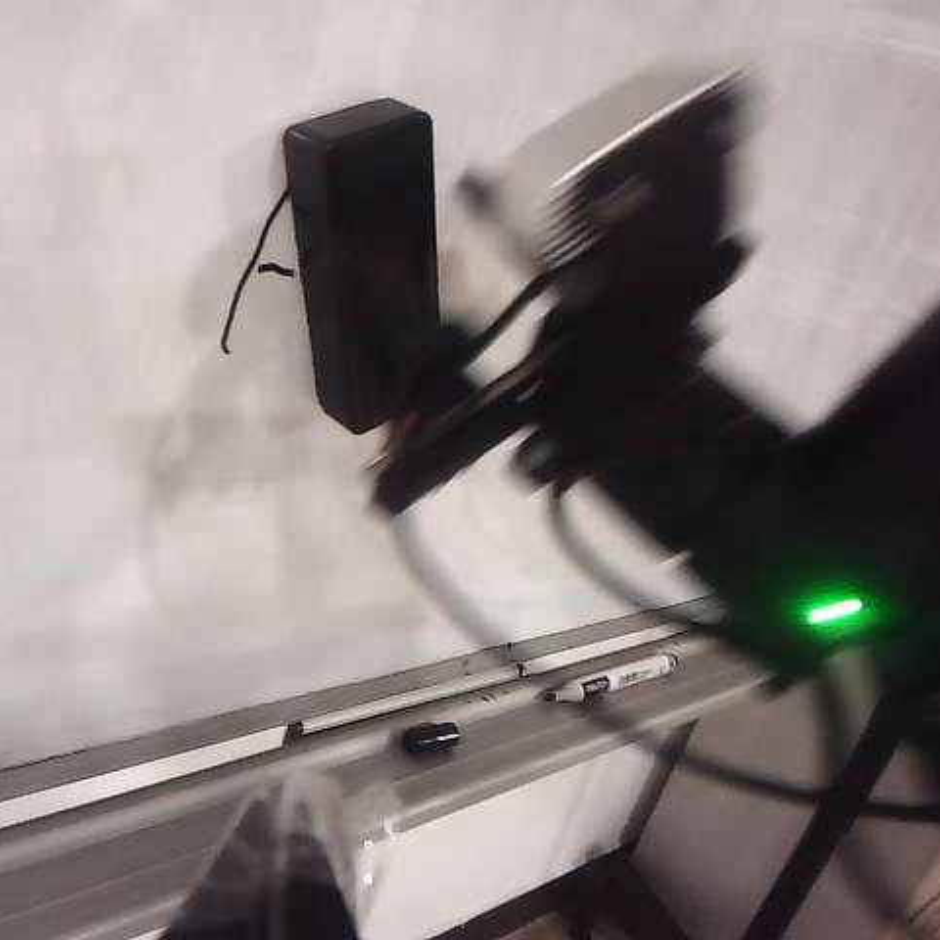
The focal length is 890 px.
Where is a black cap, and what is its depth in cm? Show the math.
Location: (433, 737)
Edges: (398, 746), (459, 731)
Size in pixels = sqrt((459 - 398)**2 + (746 - 731)**2) = 63 px
Real size ~ 4.0 cm
Distance from the camera = focal length * real size / size in pixels = 890 * 4.0 / 63 = 56.5 cm
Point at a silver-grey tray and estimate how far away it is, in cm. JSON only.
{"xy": [106, 784], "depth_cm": 43.8}
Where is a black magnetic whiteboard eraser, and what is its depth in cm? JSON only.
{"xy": [367, 257], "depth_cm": 33.1}
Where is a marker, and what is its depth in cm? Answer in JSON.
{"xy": [610, 682], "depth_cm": 63.6}
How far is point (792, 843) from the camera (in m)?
1.353
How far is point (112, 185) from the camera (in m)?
0.298
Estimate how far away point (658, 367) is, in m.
0.271
